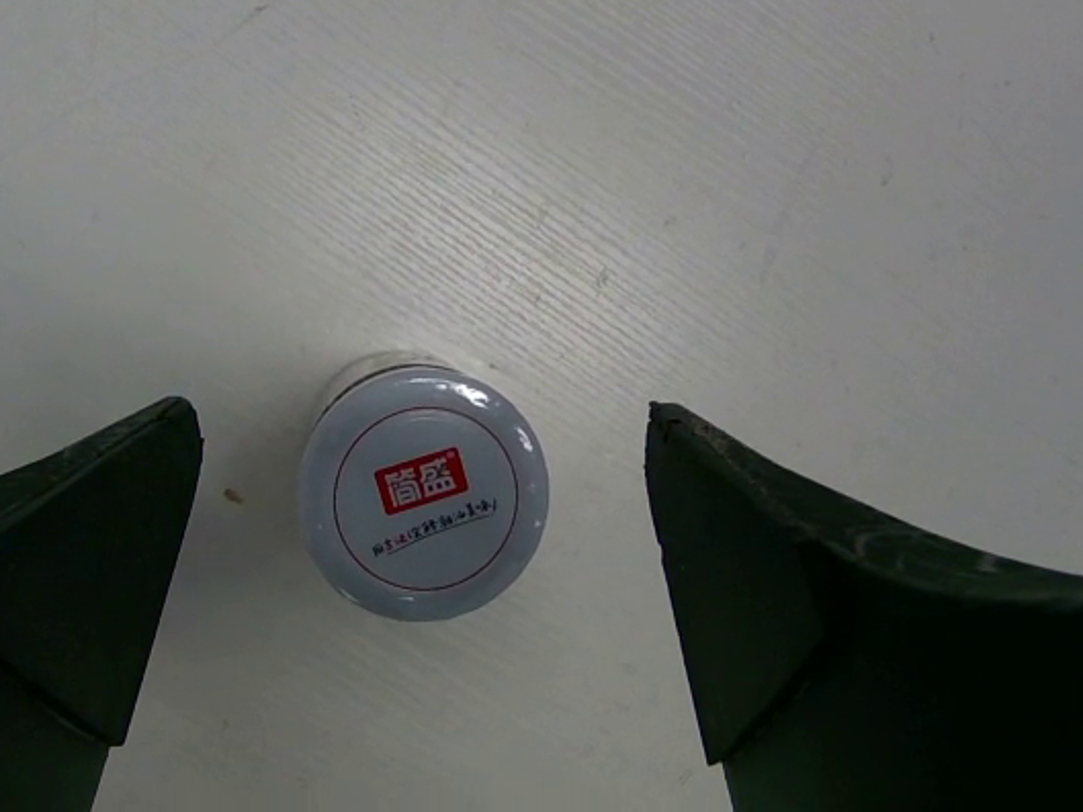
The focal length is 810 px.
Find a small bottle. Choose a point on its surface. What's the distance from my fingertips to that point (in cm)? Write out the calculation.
Where the fingertips would meet: at (418, 419), depth ≈ 14.9 cm
Small bottle: at (424, 475), depth ≈ 19.1 cm
Ahead = object depth − fingertip depth = 19.1 − 14.9 = 4.2 cm
Right of the fingertips ≈ 0.0 cm
Down from the fingertips ≈ 1.8 cm
Straight-line distance = √(ahead² + right² + down²) = √(4.2² + 0.0² + 1.8²) = 4.6 cm
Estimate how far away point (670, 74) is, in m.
0.297
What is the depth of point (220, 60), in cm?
27.6
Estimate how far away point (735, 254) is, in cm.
30.1
